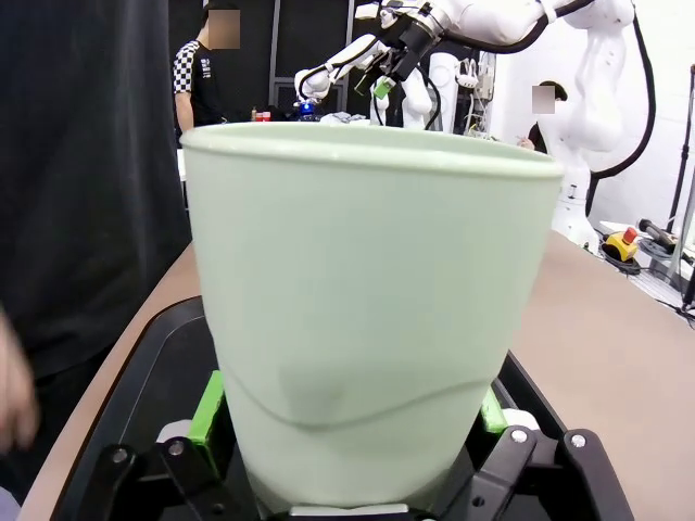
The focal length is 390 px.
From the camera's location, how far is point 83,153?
0.847 ft

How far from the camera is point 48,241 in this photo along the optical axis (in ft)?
0.78

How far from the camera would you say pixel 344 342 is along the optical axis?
0.06m

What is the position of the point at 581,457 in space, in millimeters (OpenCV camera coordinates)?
(60, 49, 80)

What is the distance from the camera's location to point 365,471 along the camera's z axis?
82mm

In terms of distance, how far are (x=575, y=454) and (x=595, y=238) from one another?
99.0cm

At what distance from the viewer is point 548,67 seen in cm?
310.1

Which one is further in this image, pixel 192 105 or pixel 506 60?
pixel 506 60

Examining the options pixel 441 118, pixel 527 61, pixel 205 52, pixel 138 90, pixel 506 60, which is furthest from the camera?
pixel 506 60

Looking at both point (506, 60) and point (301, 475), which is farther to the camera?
point (506, 60)

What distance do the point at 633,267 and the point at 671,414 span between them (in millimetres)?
866

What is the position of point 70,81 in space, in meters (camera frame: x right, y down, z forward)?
(-0.214, -0.143, 0.226)

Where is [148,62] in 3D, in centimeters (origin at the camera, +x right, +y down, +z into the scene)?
(-20.4, -21.1, 33.1)

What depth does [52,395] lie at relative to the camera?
0.796 feet

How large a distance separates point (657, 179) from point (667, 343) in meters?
2.81

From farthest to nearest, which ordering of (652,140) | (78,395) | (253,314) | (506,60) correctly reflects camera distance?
(506,60), (652,140), (78,395), (253,314)

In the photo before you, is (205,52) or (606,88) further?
(205,52)

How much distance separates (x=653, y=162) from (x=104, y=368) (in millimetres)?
3264

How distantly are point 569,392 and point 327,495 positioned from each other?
0.23 metres

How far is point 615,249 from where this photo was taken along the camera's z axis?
924 millimetres

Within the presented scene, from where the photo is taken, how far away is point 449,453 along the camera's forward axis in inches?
3.61

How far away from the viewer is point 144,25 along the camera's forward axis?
11.98 inches

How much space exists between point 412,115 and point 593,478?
6.386ft
